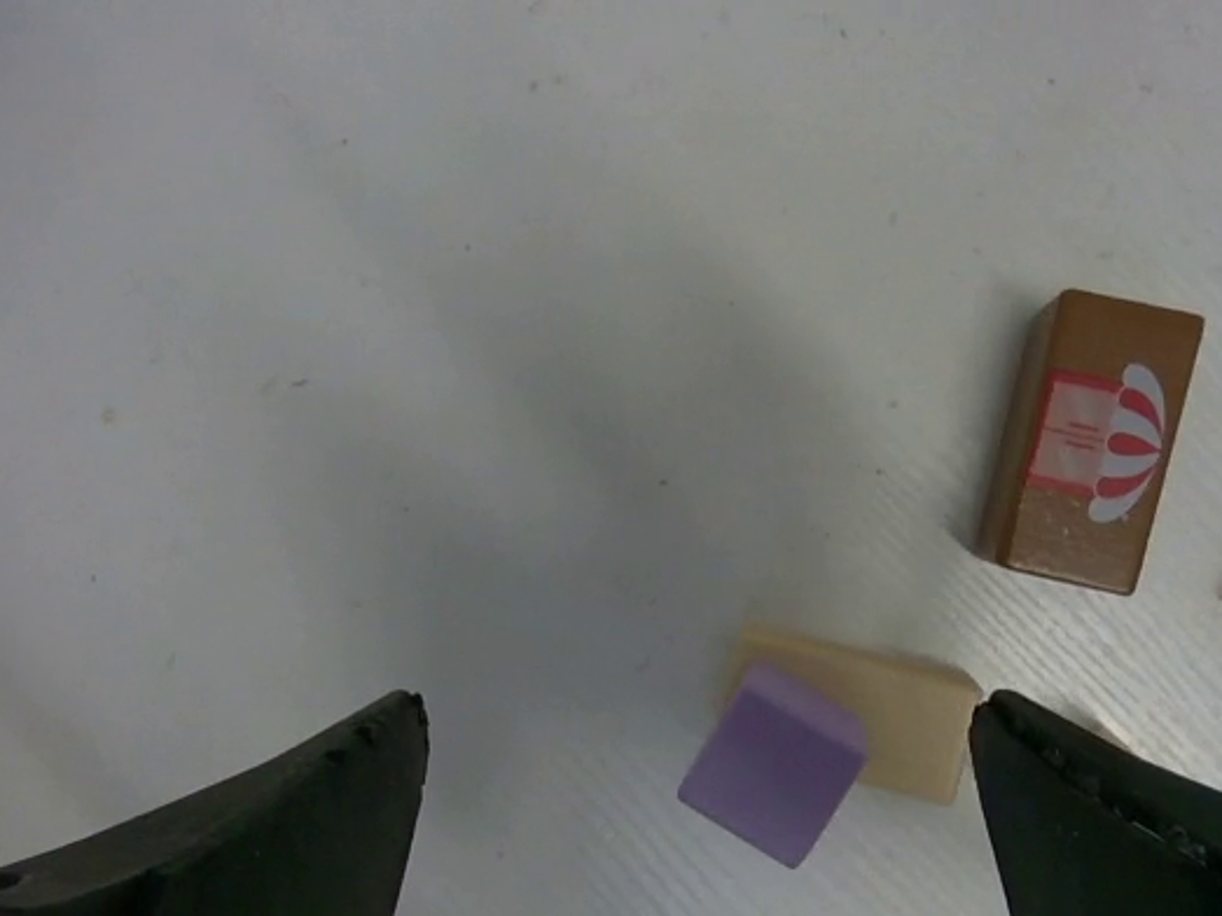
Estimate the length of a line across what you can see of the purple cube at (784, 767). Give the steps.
Actual size ≈ 2.9 cm
Opposite edges: (719, 727), (840, 802)
Apparent size = √((840 − 719)² + (802 − 727)²) = 142 px
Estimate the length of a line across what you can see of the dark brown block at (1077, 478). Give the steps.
Actual size ≈ 5.8 cm
Opposite edges: (1052, 576), (1124, 302)
Apparent size = √((1124 − 1052)² + (576 − 302)²) = 283 px
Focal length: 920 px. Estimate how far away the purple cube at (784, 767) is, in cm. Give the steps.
Distance = focal length × actual size ÷ apparent size = 920 × 2.9 ÷ 142 = 18.8 cm
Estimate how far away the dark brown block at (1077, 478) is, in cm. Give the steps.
Distance = focal length × actual size ÷ apparent size = 920 × 5.8 ÷ 283 = 18.9 cm
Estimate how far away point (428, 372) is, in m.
0.23
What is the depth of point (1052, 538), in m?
0.19
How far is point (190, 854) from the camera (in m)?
0.08
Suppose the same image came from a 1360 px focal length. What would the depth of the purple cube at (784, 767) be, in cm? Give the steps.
Distance = focal length × actual size ÷ apparent size = 1360 × 2.9 ÷ 142 = 27.8 cm
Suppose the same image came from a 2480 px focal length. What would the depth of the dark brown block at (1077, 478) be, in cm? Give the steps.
Distance = focal length × actual size ÷ apparent size = 2480 × 5.8 ÷ 283 = 50.8 cm
